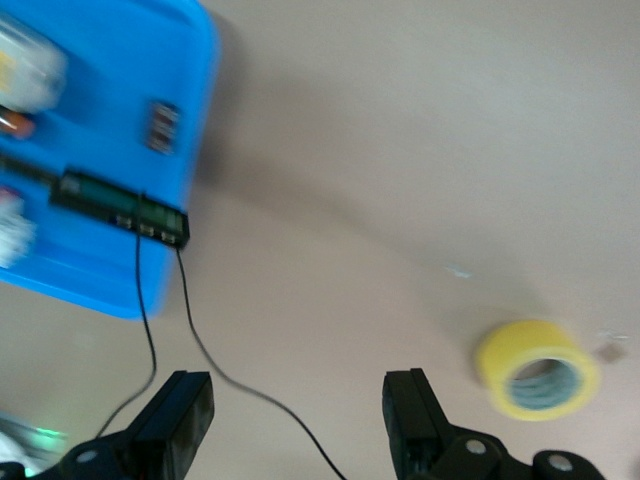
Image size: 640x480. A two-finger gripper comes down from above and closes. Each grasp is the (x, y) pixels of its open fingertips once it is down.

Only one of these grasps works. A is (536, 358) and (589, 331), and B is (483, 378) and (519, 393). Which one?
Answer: A

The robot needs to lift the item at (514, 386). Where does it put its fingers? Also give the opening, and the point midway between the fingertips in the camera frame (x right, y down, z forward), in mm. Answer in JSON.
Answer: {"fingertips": [[482, 394], [521, 377]], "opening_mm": 51, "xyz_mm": [216, 171, 465]}

